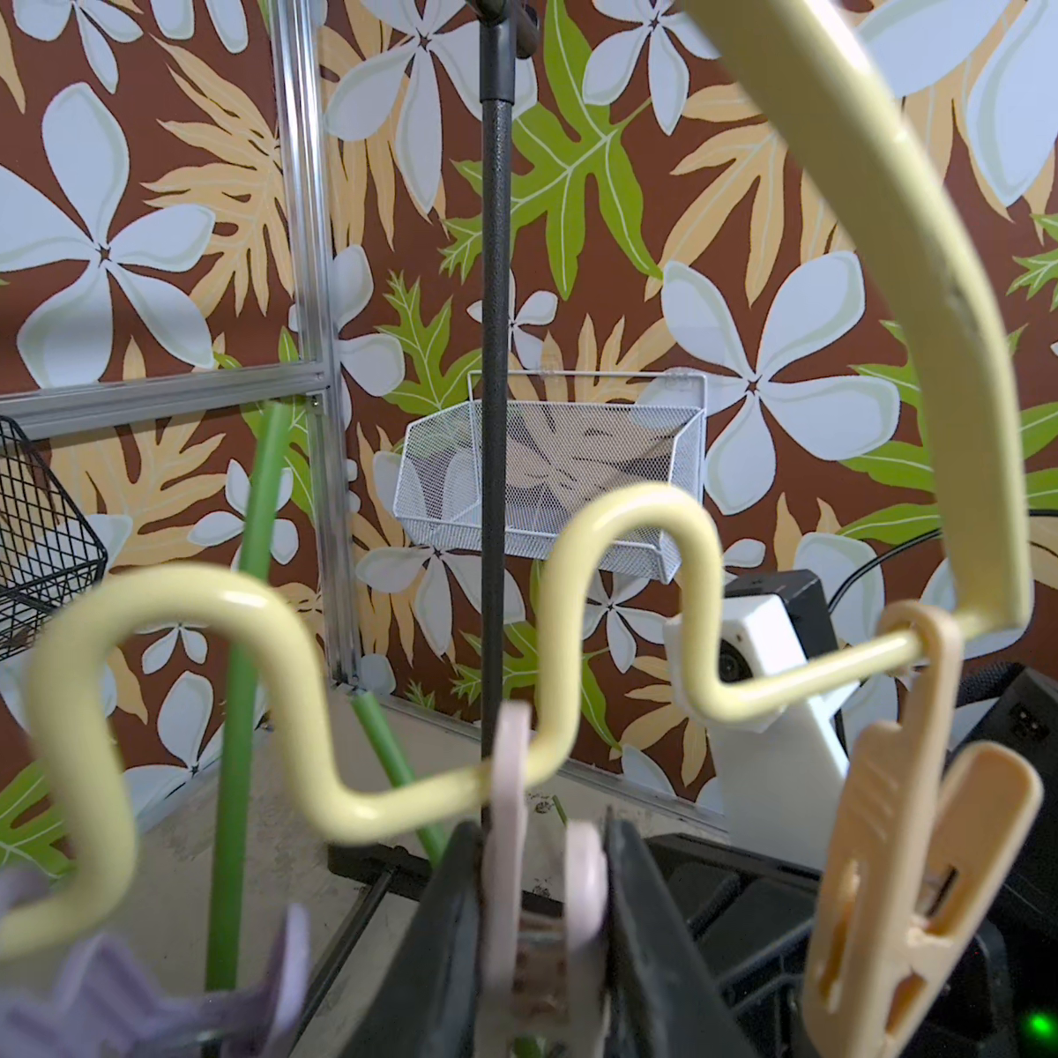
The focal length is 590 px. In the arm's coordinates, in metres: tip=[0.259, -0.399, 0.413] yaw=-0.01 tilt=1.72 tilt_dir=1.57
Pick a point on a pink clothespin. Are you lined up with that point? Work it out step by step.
Pink clothespin: at (541, 957)
Going straight down, the gripper lands at: (551, 855)
Offset right in the picture ≈ -0.002 m
Offset up in the picture ≈ -0.017 m
Picture right, in the arm's axes = (cos(yaw), sin(yaw)) = (cos(-0.01), sin(-0.01)) = (1.000, -0.010)
Picture up, in the arm's axes = (-sin(yaw), cos(yaw)) = (0.010, 1.000)
Move = offset right × picture right + offset up × picture up = -0.002 × (1.000, -0.010) + (-0.017) × (0.010, 1.000) = (-0.002, -0.017) m
Target = tip + move = (0.259, -0.399) + (-0.002, -0.017) = (0.257, -0.416) m
Distance to move = √((-0.002)² + (-0.017)²) = 0.017 m
Lined up (within 0.02 m)? 0.017 < 0.02, so yes
